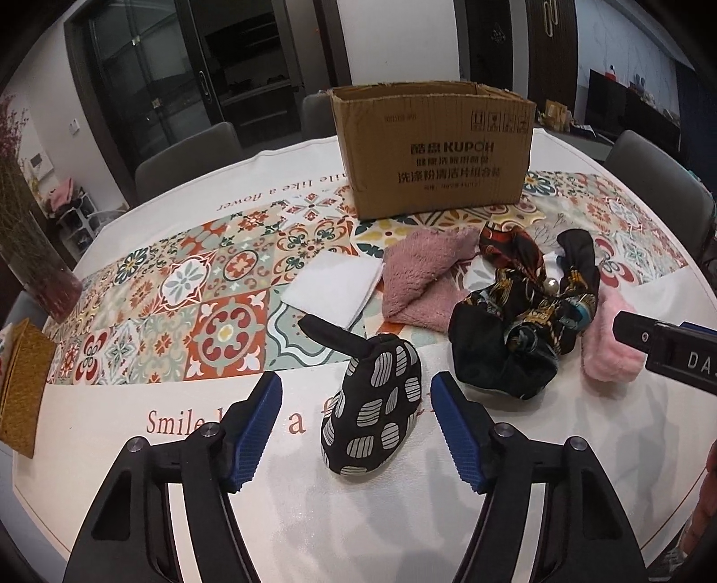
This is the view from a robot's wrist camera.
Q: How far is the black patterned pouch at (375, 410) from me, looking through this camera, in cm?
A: 14 centimetres
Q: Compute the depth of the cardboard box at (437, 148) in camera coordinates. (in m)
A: 0.25 metres
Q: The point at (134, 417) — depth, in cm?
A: 20 centimetres
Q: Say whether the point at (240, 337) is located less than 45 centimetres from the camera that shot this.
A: yes
